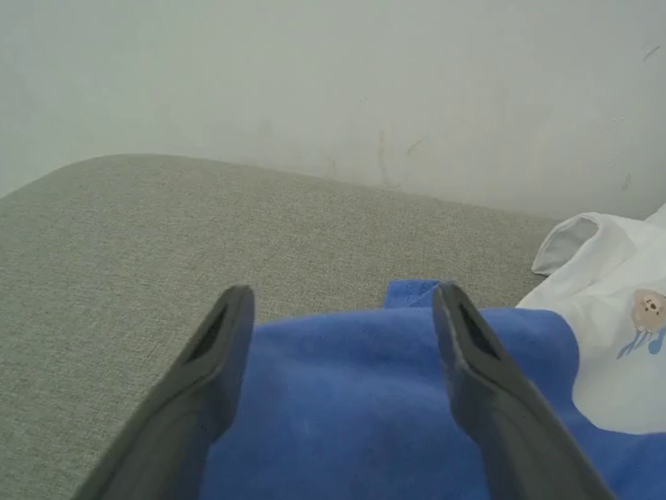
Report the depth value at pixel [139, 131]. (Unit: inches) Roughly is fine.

about 25in

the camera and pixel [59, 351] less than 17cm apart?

nope

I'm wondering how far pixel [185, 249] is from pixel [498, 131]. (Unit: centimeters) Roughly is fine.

about 35cm

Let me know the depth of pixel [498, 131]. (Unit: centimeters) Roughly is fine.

about 48cm

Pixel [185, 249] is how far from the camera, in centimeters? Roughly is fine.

about 30cm

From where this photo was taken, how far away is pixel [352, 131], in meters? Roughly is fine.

about 0.54m

